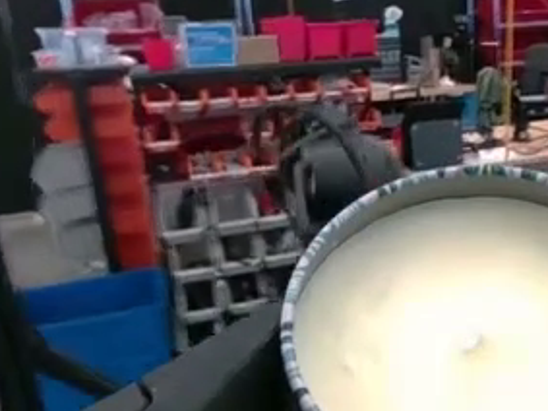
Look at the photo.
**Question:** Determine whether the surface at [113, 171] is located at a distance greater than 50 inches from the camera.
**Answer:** yep

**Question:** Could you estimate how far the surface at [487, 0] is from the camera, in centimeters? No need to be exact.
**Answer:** Approximately 489 centimeters.

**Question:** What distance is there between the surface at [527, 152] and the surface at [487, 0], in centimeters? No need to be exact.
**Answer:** The distance is about 279 centimeters.

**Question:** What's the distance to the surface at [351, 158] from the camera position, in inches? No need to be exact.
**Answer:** Close to 17 inches.

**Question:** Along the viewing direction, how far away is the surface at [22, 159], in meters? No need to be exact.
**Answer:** I'd say 4.46 meters.

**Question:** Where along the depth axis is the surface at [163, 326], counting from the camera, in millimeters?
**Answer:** Approximately 2393 millimeters.

